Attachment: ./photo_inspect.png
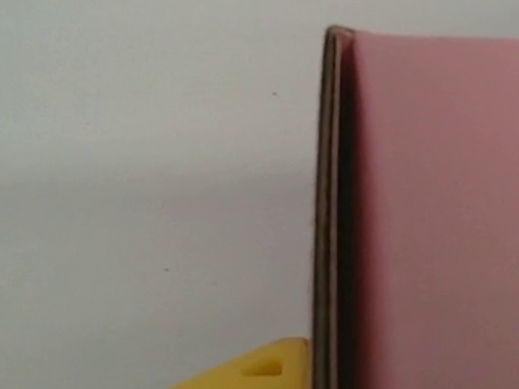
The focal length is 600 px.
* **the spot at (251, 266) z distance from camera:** 10.2 inches
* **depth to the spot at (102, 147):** 11.7 inches
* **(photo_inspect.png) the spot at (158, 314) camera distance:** 9.6 inches
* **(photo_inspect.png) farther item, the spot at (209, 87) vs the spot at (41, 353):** the spot at (209, 87)
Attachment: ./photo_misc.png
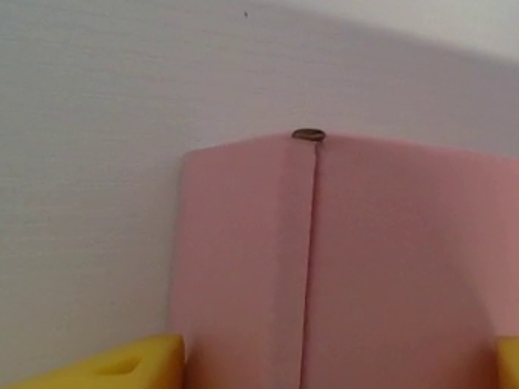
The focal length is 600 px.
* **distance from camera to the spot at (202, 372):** 3.7 inches
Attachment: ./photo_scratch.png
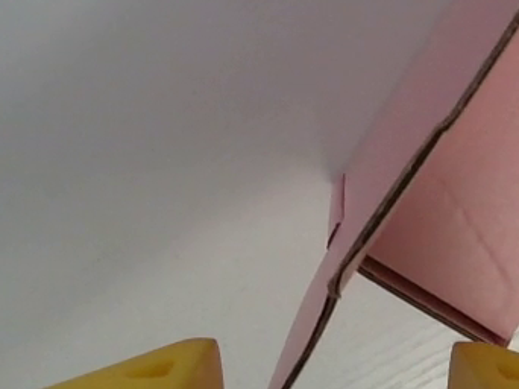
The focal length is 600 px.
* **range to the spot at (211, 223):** 8.7 inches
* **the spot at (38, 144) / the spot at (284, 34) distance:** 3.9 inches
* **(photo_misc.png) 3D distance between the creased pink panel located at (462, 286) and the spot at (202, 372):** 1.7 inches
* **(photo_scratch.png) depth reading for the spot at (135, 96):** 8.6 inches
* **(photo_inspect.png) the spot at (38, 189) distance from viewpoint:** 11.0 inches
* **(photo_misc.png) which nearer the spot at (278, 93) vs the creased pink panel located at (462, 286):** the creased pink panel located at (462, 286)
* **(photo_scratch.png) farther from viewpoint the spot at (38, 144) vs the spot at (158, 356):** the spot at (38, 144)
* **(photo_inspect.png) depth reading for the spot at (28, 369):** 8.9 inches
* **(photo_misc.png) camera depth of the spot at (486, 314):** 3.7 inches
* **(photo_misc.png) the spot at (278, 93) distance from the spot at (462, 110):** 2.0 inches
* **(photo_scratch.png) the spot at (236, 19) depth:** 8.3 inches
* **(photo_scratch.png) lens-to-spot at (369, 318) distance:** 8.6 inches
